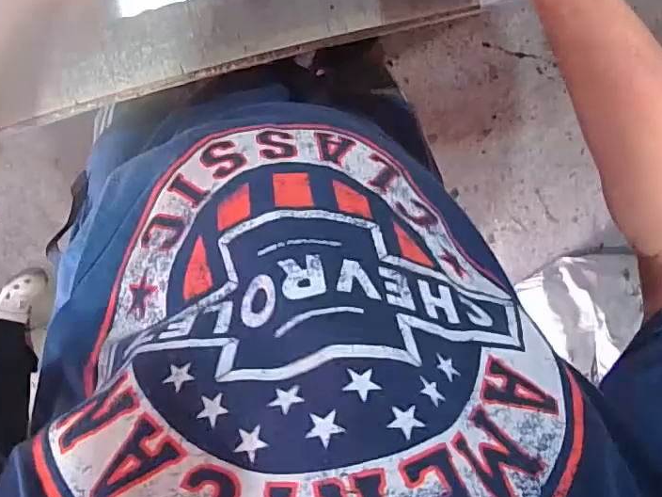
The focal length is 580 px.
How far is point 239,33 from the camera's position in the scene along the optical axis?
1.324 ft

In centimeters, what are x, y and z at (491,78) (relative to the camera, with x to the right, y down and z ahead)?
(39.3, -38.6, 130.3)

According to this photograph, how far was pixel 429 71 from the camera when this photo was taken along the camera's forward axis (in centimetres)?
128.0

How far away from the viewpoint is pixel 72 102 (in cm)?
40.9

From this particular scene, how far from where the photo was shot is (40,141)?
1203 millimetres

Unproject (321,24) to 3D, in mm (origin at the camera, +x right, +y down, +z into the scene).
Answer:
(-4, -167, 413)

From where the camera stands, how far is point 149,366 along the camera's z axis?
0.22 metres

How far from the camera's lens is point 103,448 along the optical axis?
0.19 m

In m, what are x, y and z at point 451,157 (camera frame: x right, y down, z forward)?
(0.301, -0.215, 1.399)

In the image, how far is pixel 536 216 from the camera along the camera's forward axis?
1.53m

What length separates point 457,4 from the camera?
425 mm

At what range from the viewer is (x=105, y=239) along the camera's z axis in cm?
32.6
